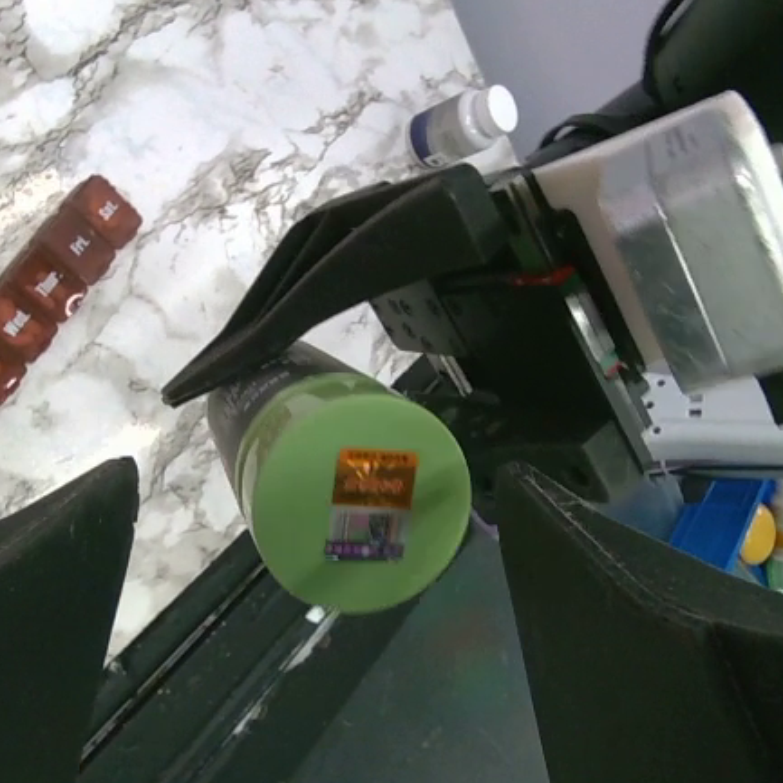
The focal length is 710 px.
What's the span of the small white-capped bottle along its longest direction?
0.093 m
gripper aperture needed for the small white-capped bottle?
0.050 m
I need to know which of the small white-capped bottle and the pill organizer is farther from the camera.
The small white-capped bottle
